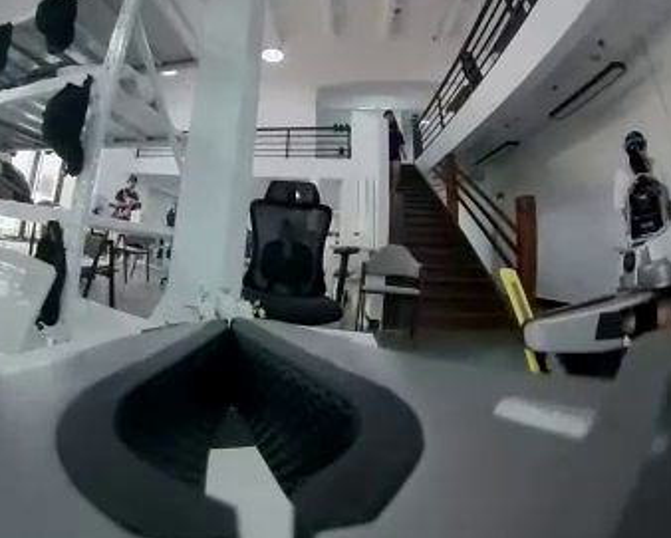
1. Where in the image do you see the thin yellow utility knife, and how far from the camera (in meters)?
No thin yellow utility knife in this image
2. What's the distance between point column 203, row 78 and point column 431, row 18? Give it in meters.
7.12m
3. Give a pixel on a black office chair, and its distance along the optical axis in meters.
column 290, row 259, 1.85m
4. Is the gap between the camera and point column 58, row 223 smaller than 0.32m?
No
